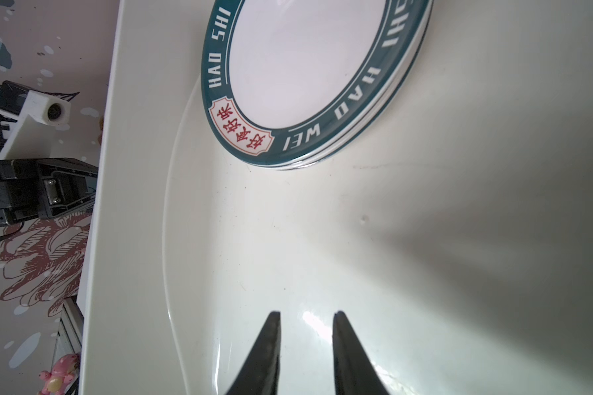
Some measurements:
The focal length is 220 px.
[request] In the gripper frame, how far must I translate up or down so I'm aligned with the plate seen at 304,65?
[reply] Up: 9 cm
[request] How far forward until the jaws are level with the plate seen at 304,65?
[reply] Approximately 11 cm
